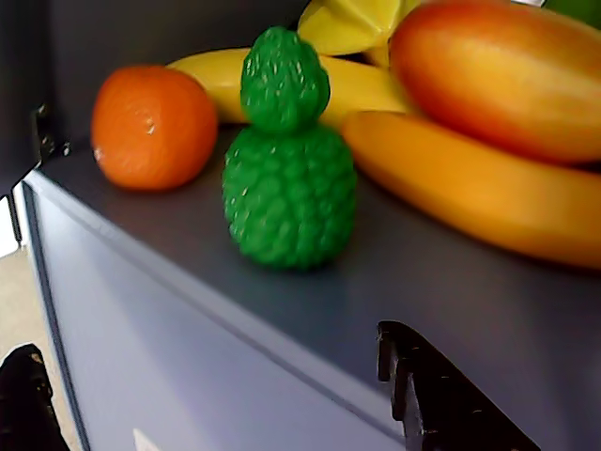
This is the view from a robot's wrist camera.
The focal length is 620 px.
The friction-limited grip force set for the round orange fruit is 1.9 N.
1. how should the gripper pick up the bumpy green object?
Close gently around the wide lower part, keeping clear of the fruit behind it.
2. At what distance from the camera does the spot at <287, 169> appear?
It's about 169 mm away.
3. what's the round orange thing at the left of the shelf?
It looks like an orange or mandarin, possibly a fake one.
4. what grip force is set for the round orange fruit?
The grip force set for it is 1.9 N.
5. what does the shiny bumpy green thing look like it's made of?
Molded plastic or rubber
